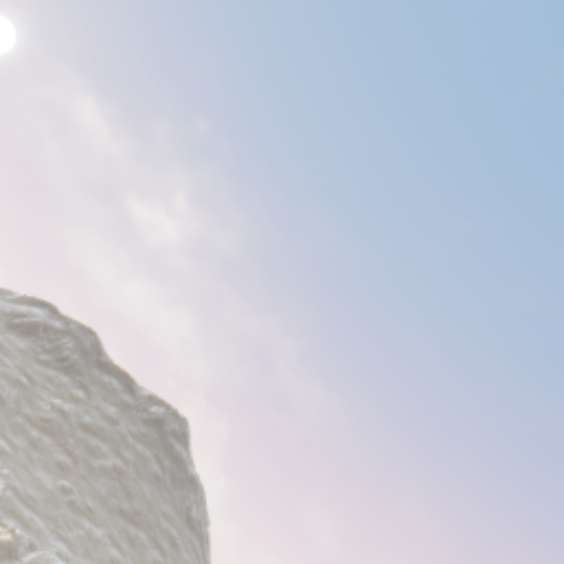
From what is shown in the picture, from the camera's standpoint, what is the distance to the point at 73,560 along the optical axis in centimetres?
6876

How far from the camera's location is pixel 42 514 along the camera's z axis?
71872 mm

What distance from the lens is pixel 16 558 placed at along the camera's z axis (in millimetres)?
58310

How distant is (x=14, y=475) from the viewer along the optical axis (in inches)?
2809

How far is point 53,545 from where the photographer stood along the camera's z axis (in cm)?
6816

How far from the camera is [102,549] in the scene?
259ft
